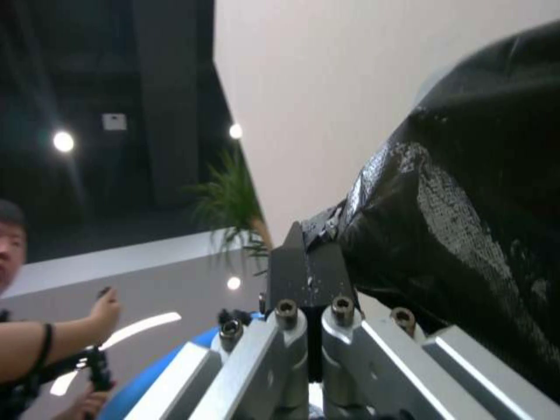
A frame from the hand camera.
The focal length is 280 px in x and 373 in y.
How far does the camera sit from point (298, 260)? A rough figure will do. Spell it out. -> one hundred twenty-six millimetres
